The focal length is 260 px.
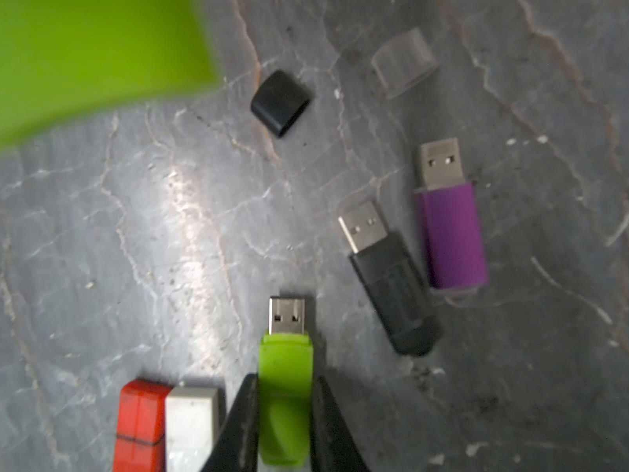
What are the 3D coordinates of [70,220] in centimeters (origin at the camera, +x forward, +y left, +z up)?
(9.5, 9.7, 0.6)

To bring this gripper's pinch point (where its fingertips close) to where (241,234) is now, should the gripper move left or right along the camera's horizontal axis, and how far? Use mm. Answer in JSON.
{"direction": "left", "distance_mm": 18}

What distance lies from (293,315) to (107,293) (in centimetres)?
7.5

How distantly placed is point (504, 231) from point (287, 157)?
80mm

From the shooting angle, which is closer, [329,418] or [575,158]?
[329,418]

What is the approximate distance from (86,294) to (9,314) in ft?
0.117

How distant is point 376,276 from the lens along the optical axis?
0.091 metres

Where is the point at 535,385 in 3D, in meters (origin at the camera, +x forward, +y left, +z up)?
(0.102, -0.077, -0.049)

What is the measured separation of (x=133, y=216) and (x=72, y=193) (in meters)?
0.027

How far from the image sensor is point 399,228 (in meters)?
0.098

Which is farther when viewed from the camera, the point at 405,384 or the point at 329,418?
the point at 405,384

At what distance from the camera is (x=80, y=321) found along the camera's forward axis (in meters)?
0.097

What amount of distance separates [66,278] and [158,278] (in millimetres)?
39

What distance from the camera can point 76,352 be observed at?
97 millimetres

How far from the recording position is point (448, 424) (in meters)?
0.102

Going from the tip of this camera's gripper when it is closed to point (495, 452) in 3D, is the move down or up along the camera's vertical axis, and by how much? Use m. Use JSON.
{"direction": "down", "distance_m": 0.022}

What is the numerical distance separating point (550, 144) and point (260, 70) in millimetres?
103

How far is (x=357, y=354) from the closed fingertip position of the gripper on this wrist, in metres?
0.027

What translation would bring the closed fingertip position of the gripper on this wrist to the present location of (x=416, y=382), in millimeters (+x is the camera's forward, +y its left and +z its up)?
(6, -46, 1)

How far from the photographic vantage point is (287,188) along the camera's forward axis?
0.317 ft

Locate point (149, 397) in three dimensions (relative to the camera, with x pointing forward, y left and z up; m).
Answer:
(0.091, 0.061, -0.055)

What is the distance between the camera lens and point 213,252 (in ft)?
0.318

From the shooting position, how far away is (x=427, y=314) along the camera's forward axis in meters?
0.091

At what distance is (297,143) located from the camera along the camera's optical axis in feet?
0.315
